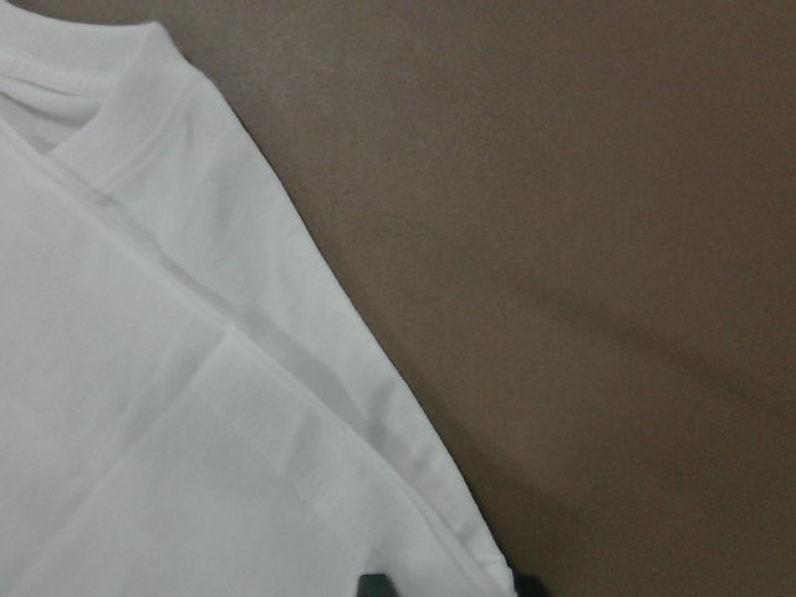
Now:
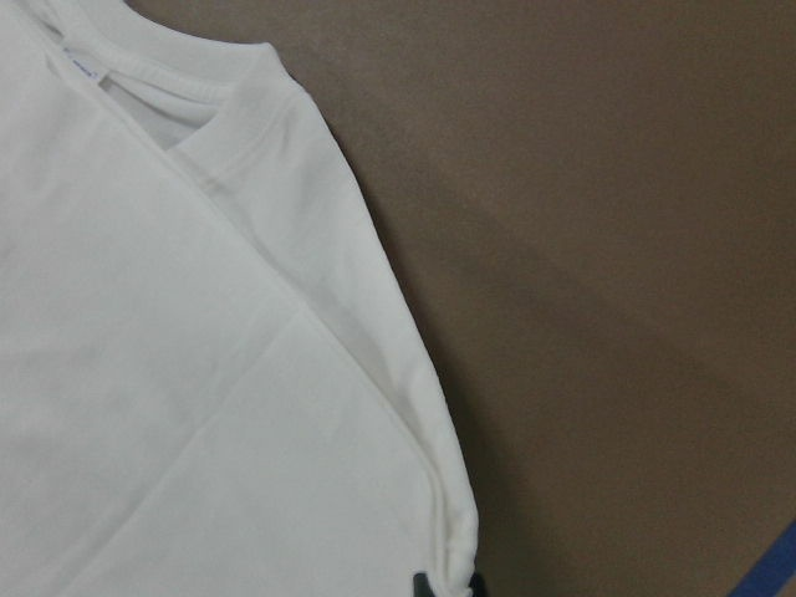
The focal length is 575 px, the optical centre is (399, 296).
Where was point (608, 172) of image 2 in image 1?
[679, 199]
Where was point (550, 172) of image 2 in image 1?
[602, 201]
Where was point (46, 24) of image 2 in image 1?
out of view
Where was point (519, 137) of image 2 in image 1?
[559, 158]
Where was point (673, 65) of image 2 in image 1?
[753, 64]
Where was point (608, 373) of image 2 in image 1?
[699, 468]
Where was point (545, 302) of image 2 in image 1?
[606, 372]
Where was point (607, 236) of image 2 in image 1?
[684, 283]
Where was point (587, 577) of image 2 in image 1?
out of view
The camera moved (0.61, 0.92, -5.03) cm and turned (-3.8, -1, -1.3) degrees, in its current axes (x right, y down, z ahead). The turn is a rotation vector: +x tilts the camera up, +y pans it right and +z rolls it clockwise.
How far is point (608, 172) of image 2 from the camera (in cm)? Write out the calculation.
Same point in image 1: (679, 199)
Lens distortion: small
Corrected for the turn = (679, 199) rotated by (3.8, 1, 1.3) degrees = (698, 165)
Parallax in x = 698 - 608 = 90 px
Pixels from centre = 698 - 399 = 299 px
Depth = (focal length × move right - pixels from centre × move ahead) / parallax = (575 × 0.61 - 299 × (-5.03)) / 90 = (350.75 - (-1503.97)) / 90 = 1854.72 / 90 = 20.6 cm
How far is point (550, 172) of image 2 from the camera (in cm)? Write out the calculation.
Same point in image 1: (602, 201)
Lens distortion: small
Corrected for the turn = (602, 201) rotated by (3.8, 1, 1.3) degrees = (619, 165)
Parallax in x = 619 - 550 = 69 px
Pixels from centre = 619 - 399 = 220 px
Depth = (focal length × move right - pixels from centre × move ahead) / parallax = (575 × 0.61 - 220 × (-5.03)) / 69 = (350.75 - (-1106.6)) / 69 = 1457.35 / 69 = 21.1 cm
